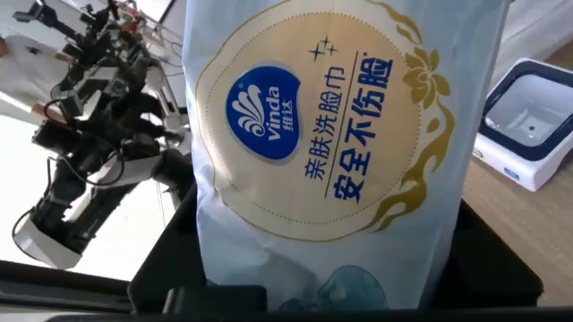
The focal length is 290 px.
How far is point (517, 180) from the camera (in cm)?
33.5
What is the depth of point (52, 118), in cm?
51.9
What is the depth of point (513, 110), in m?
0.31
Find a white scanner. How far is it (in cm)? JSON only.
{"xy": [528, 125], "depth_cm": 30.5}
